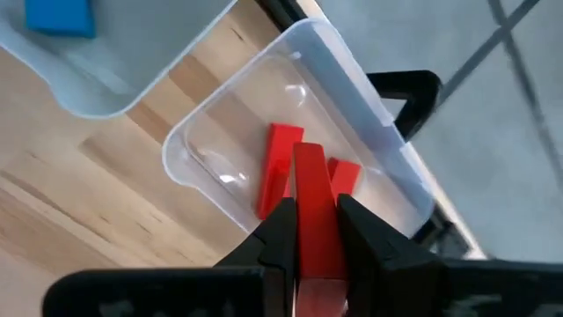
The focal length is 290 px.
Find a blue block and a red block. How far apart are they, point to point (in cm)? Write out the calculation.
Blue block: at (55, 17), depth ~ 17.6 cm
Red block: at (321, 252), depth ~ 7.9 cm
Offset in the image plane ~ 19.2 cm
Depth offset = 17.6 - 7.9 = 9.7 cm
Distance = sqrt(offset in the image plane**2 + depth offset**2) = sqrt(19.2**2 + 9.7**2) = 21.5 cm
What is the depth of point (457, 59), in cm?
145.3
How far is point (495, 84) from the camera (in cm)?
158.4
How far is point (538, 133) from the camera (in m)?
1.821
